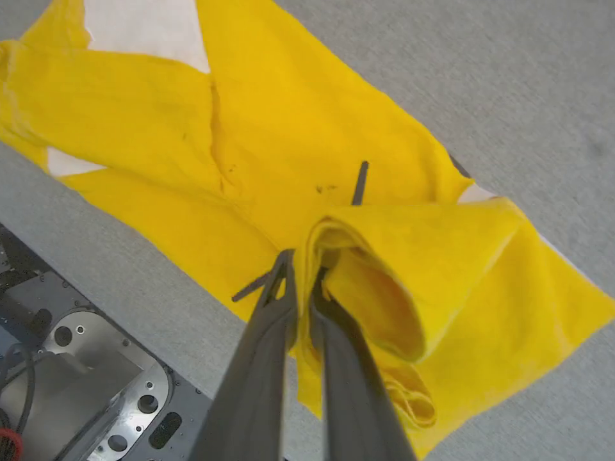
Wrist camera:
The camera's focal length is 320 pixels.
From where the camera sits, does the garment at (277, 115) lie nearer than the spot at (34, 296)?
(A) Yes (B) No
(A) Yes
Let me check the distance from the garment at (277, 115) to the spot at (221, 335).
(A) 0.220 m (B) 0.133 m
(B) 0.133 m
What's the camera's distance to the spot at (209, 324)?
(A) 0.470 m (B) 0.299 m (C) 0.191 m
(C) 0.191 m
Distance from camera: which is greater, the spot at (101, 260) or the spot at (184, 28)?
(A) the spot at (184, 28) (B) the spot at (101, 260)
(B) the spot at (101, 260)
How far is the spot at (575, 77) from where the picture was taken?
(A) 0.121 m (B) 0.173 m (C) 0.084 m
(B) 0.173 m
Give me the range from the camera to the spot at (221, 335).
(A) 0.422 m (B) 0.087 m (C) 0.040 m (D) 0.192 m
(D) 0.192 m
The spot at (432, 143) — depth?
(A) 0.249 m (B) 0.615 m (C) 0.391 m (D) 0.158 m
(D) 0.158 m
